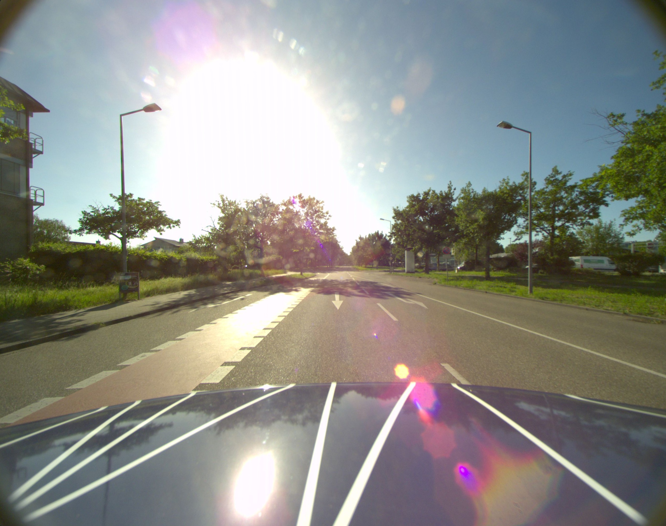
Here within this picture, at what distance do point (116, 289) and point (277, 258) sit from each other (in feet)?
147

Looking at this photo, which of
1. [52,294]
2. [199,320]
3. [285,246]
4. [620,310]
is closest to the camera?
[199,320]

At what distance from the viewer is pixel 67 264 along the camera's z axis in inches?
591

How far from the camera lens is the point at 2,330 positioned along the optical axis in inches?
247

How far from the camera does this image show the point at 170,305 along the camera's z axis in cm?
1014

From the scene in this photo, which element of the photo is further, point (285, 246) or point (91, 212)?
point (285, 246)

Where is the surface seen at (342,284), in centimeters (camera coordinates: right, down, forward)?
(68, 158, 1946)

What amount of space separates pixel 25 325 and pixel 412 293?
1516 centimetres

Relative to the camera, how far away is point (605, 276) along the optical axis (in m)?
18.8

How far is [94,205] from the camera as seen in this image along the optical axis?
12.6 meters

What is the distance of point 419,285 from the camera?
19.6 metres

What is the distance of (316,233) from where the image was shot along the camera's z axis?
3154 cm

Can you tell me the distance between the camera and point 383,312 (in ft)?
27.3

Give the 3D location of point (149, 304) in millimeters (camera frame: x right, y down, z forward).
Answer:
(-8074, 1692, 10212)

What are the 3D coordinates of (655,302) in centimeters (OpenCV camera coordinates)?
(1206, 139, 877)

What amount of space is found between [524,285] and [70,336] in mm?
21384

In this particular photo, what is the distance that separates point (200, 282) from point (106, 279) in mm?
5376

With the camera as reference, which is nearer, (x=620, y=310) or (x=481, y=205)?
(x=620, y=310)

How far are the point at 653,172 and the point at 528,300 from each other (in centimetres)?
594

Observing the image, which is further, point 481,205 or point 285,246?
point 285,246

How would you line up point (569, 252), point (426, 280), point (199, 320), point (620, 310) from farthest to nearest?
point (569, 252) → point (426, 280) → point (620, 310) → point (199, 320)

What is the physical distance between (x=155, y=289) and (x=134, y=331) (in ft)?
24.2

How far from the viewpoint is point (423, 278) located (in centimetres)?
2648
